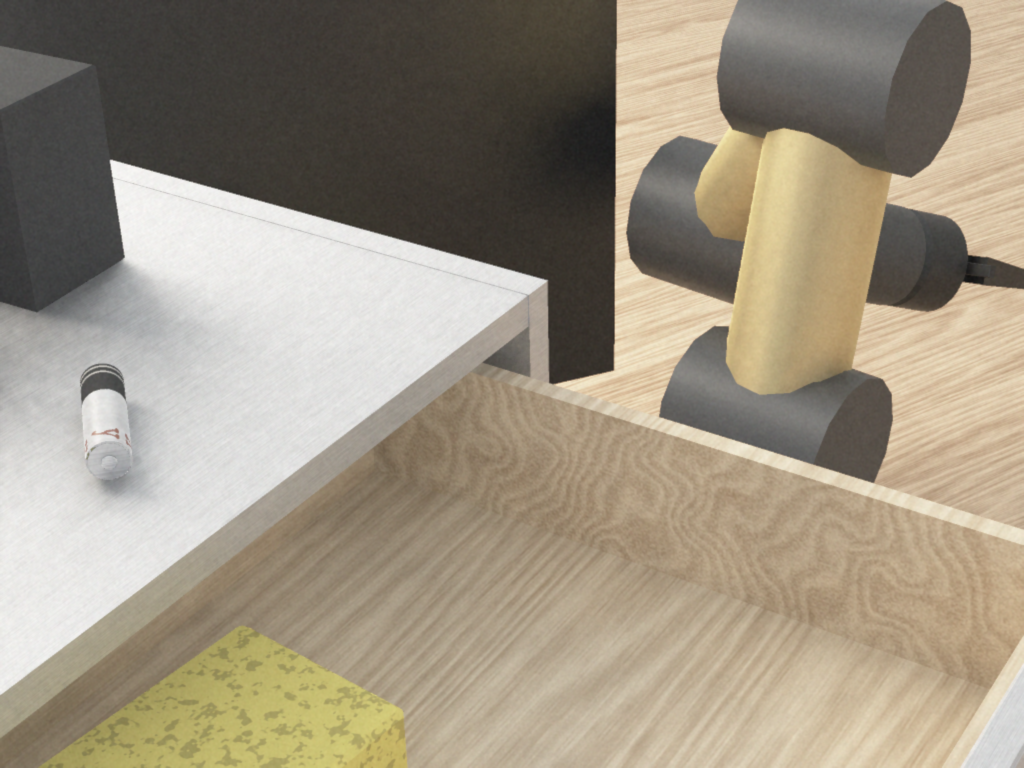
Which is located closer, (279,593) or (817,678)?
(817,678)

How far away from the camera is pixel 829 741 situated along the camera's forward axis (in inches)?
22.46

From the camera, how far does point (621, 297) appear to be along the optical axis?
165.2cm

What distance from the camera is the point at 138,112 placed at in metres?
1.115

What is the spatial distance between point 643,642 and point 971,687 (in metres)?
0.111

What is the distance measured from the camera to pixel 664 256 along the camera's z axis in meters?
1.181

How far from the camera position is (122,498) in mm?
540

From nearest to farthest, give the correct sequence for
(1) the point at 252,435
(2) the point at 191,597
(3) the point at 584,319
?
(1) the point at 252,435, (2) the point at 191,597, (3) the point at 584,319

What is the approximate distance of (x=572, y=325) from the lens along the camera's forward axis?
132.0 centimetres

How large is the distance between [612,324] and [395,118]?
253 millimetres

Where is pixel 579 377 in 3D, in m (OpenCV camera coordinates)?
(0.052, -0.005, 1.346)

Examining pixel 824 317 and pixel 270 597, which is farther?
pixel 824 317

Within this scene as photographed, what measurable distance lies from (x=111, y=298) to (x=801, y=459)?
49.8cm

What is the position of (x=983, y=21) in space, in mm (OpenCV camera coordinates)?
(608, -467, 2273)

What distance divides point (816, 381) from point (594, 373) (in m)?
0.326

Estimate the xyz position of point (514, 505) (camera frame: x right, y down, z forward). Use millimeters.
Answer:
(1, 47, 677)

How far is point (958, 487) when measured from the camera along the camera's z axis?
1.371 m

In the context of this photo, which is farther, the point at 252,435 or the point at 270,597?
the point at 270,597

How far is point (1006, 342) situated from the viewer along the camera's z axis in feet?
5.126

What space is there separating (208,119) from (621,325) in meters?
0.568

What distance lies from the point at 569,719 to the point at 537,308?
0.515 feet

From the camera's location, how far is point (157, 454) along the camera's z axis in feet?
1.841

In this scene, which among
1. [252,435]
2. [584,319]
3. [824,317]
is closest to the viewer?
[252,435]
